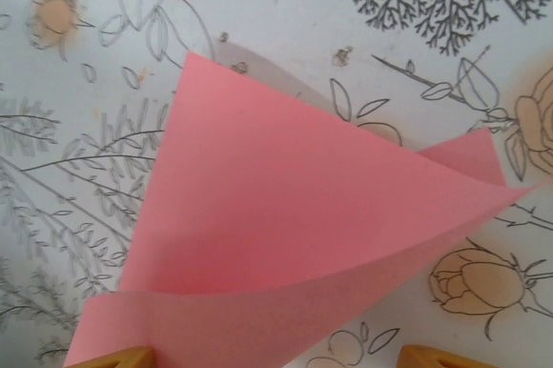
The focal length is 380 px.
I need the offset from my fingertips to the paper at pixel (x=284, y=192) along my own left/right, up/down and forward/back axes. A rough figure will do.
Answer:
0.00 m to the right, then 0.04 m up, then 0.01 m forward
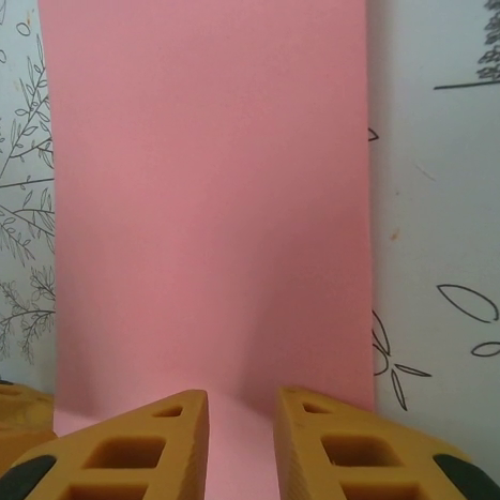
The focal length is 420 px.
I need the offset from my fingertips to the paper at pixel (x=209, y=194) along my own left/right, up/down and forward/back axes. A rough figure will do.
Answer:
0.01 m to the left, then 0.04 m up, then 0.02 m forward
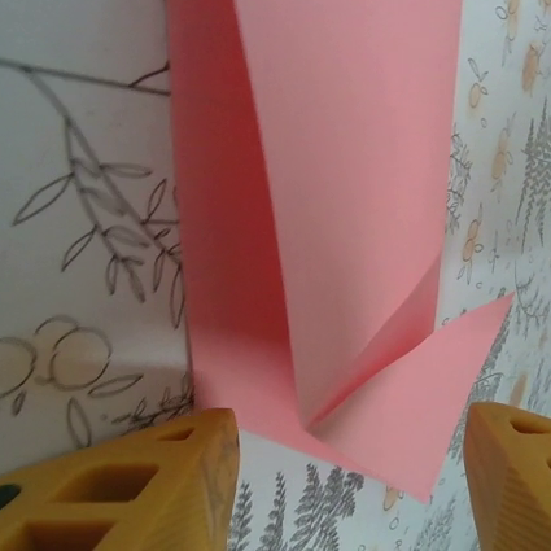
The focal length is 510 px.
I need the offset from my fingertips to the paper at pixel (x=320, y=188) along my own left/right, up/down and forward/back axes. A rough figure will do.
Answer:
0.01 m to the left, then 0.04 m up, then 0.03 m forward
